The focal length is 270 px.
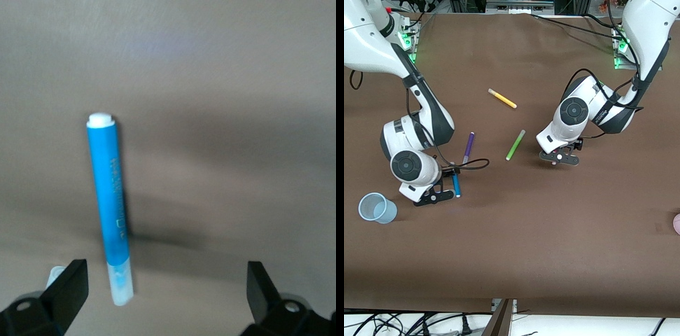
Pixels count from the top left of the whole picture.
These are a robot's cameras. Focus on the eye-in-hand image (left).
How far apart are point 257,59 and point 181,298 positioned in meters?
0.17

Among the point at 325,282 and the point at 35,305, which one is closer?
the point at 35,305

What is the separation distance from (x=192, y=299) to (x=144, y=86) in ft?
0.50

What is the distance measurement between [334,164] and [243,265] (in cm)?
8.8

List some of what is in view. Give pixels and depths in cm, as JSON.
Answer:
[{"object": "blue marker", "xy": [111, 203], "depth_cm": 16.3}, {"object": "brown table", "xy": [278, 84], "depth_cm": 14.0}]

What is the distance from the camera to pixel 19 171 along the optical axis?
0.17 meters

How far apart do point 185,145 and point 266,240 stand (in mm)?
84

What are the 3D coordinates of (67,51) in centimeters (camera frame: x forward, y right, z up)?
(14.5, -5.3, 6.1)

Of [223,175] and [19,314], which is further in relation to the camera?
[223,175]

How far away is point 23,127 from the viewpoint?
162 mm

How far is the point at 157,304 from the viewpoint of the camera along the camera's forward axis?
7.89 inches

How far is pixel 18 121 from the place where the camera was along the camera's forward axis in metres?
0.16

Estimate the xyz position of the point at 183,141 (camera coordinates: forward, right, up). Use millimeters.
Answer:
(156, 9, 15)

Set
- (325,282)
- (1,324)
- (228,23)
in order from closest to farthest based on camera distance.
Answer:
(1,324)
(228,23)
(325,282)

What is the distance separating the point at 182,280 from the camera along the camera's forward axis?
191 mm

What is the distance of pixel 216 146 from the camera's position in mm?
155

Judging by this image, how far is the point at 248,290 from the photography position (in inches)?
5.60

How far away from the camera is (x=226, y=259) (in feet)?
0.59
